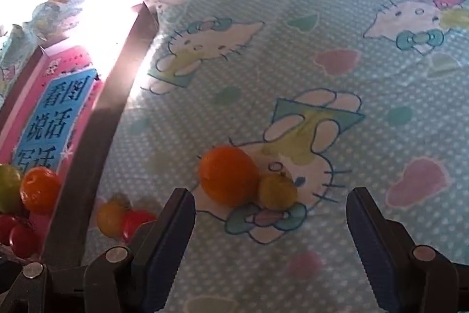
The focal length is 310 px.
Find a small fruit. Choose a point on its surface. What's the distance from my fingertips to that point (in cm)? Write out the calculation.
Where the fingertips would meet: pixel (275, 198), depth ≈ 12.9 cm
Small fruit: pixel (276, 190), depth ≈ 17.0 cm
Ahead = object depth - fingertip depth = 17.0 - 12.9 = 4.1 cm
Right of the fingertips ≈ 0.1 cm
Down from the fingertips ≈ 0.7 cm
Straight-line distance = sqrt(ahead^2 + right^2 + down^2) = sqrt(4.1^2 + 0.1^2 + 0.7^2) = 4.2 cm
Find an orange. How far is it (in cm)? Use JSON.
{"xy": [227, 174], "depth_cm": 17.0}
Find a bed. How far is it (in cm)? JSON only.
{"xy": [425, 90], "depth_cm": 19.4}
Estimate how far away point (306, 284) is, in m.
0.141
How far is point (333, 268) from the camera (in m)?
0.142
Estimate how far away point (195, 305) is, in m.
0.147
